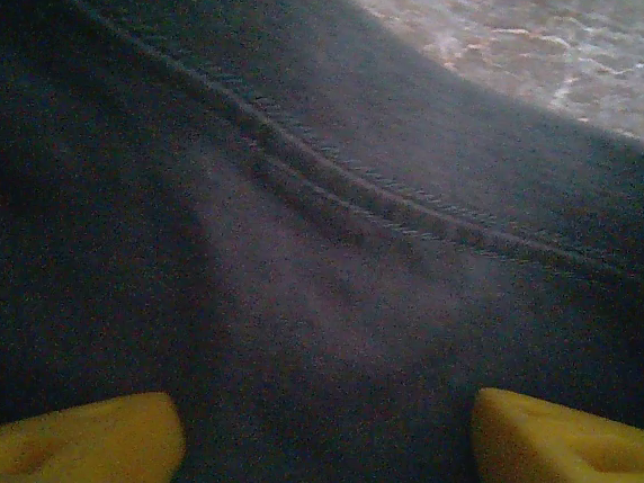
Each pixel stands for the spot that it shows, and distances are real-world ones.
Prompt: Straight-line distance, the point at [540, 126] to the point at [472, 9]?
Response: 2.8 cm

Prompt: Distance of the point at [372, 262] relative to the point at [470, 85]?
Response: 4.2 cm

Prompt: From the point at [227, 295], how far is the point at [500, 117]?
Response: 6.8 cm

Prompt: How far from the camera would you say the point at [472, 9] is?
Response: 9.0 cm

